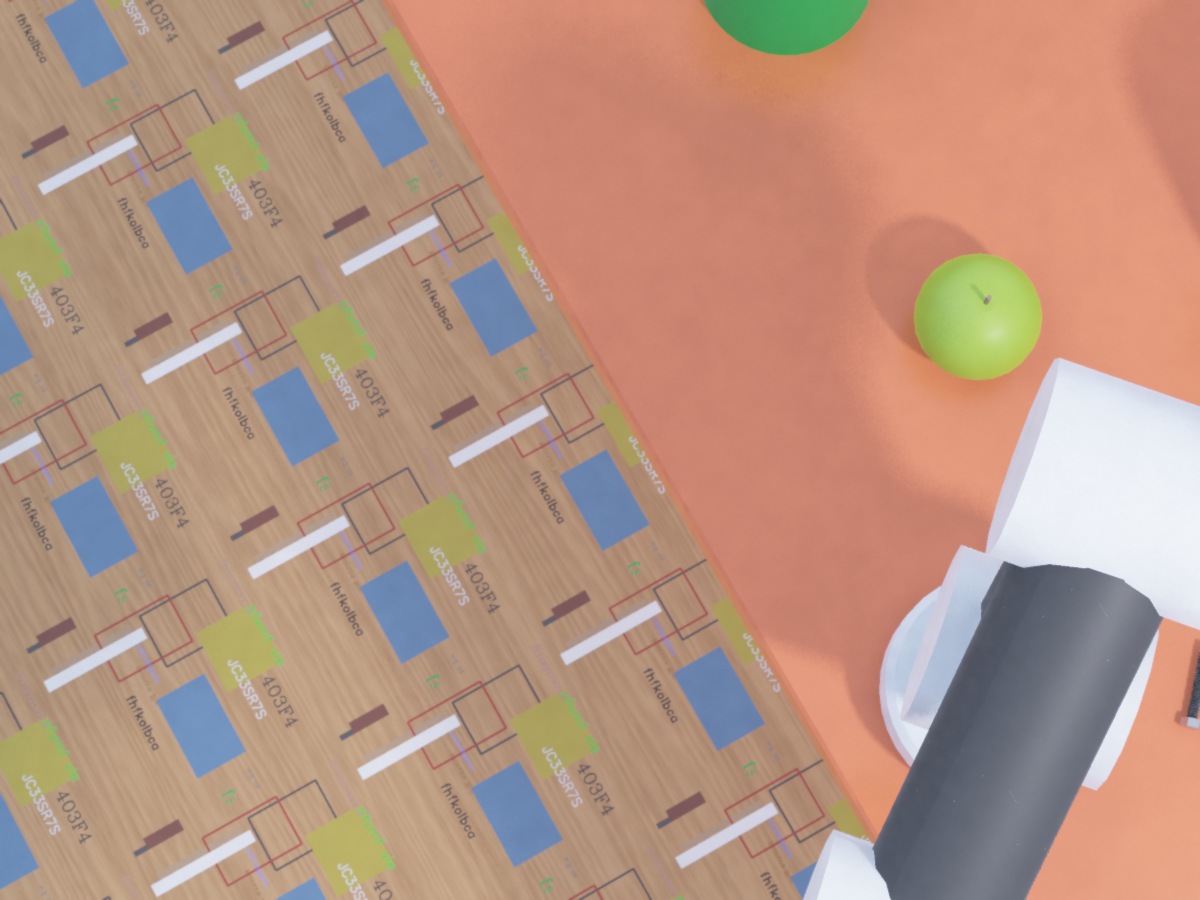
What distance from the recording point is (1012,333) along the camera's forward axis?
4.062 feet

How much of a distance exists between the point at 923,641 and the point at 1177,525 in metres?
0.23

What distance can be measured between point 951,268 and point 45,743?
2.954 ft

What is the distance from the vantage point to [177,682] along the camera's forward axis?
1.88 m

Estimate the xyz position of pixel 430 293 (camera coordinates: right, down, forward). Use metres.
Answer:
(-0.127, -0.118, 1.938)

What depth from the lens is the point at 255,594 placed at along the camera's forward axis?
1.90 m

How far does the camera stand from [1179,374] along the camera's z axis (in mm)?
1287

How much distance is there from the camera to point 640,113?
1314 mm

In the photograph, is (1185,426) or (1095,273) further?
(1095,273)

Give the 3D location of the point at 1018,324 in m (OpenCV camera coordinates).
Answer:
(0.201, -0.060, 1.239)

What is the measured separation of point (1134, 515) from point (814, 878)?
0.710ft

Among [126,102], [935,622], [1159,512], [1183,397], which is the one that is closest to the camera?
[1159,512]

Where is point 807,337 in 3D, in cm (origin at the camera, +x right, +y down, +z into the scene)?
(10.4, -5.6, 129.1)

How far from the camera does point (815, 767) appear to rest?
6.136 ft

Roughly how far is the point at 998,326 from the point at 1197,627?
0.27 m

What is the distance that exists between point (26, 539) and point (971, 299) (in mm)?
909

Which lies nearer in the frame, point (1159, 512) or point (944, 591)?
point (1159, 512)

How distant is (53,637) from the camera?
6.199 feet

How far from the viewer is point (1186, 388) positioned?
1.29 m

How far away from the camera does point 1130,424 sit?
0.98m

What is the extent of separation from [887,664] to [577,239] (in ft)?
0.87

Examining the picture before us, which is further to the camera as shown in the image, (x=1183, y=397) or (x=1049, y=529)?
(x=1183, y=397)

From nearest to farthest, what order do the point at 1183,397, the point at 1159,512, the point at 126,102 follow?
the point at 1159,512 < the point at 1183,397 < the point at 126,102
